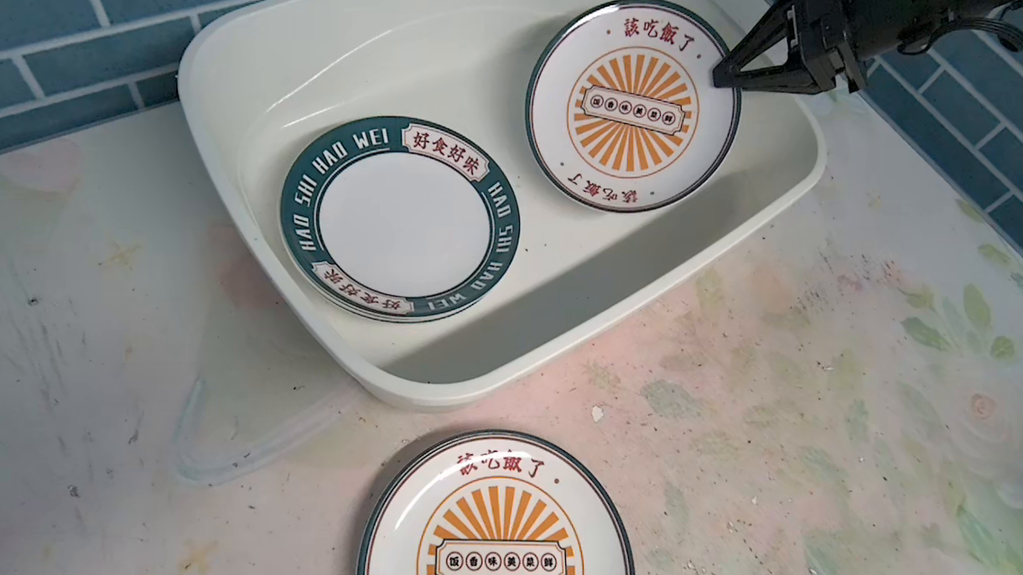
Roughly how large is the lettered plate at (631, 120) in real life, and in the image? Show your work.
Physical span ≈ 16.0 cm
Edge pixels: (529, 135), (712, 82)
Span in pixels = √((712 - 529)² + (135 - 82)²) = 191 px
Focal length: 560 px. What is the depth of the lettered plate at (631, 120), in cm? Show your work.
Distance from the camera = focal length · physical span / span in pixels = 560 · 16.0 / 191 = 46.9 cm
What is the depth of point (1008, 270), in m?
0.611
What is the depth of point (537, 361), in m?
0.344
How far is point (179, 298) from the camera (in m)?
0.405
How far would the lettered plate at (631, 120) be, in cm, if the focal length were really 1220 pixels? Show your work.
Distance from the camera = focal length · physical span / span in pixels = 1220 · 16.0 / 191 = 102.2 cm
